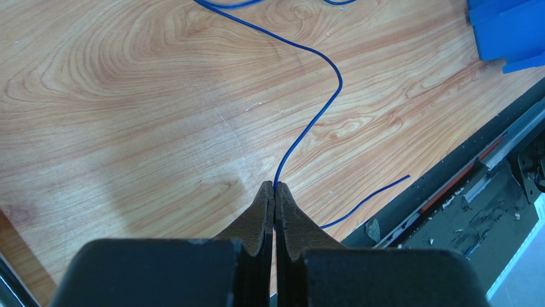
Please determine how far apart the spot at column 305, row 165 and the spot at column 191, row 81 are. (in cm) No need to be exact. 9
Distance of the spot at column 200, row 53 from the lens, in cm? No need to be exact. 16
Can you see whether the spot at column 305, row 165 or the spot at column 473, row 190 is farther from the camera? spot at column 473, row 190
